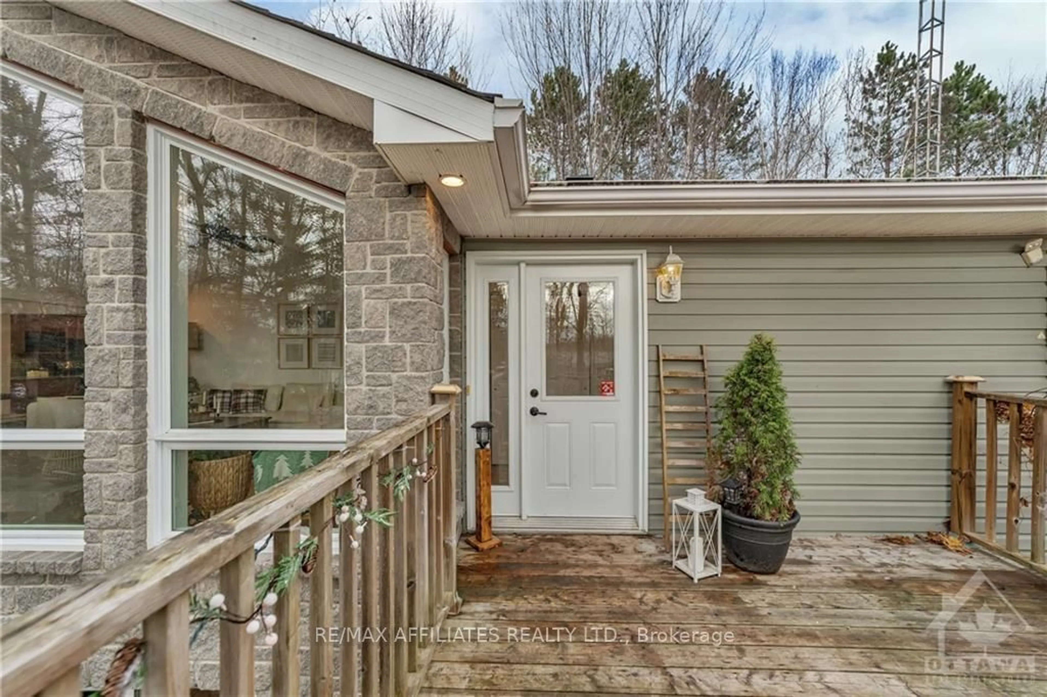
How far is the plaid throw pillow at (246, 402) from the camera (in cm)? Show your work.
Endpoints: (231, 401), (265, 401)
Physical span: about 18.0 cm
Span in the image = 265 - 231 = 34 px
Focal length: about 440 px
Depth = focal length * physical span / span in the image = 440 * 18.0 / 34 = 232.9 cm
